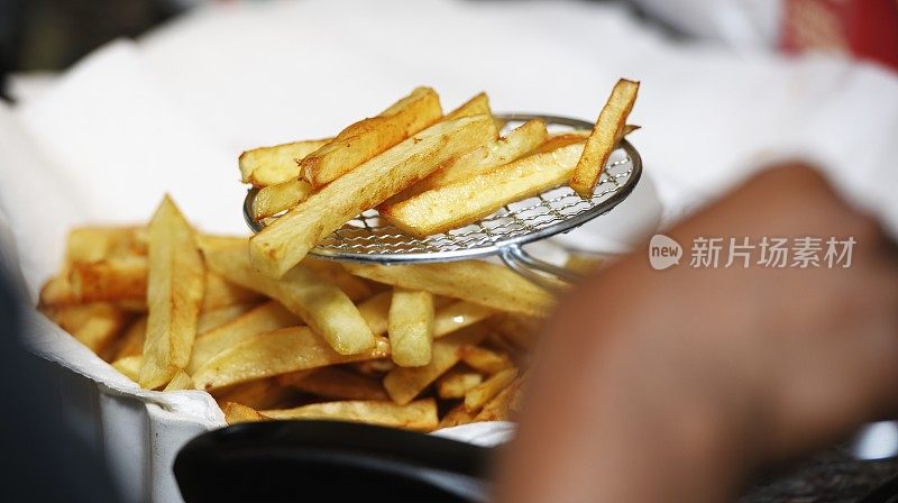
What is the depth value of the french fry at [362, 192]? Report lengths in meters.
About 0.420 m.

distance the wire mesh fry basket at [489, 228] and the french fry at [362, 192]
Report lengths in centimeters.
5.1 cm

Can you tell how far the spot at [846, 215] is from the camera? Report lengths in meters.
Around 0.327 m.

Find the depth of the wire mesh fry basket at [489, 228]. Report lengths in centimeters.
I'd estimate 44.9 cm.

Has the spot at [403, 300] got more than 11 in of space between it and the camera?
yes

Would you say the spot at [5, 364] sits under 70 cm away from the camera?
yes

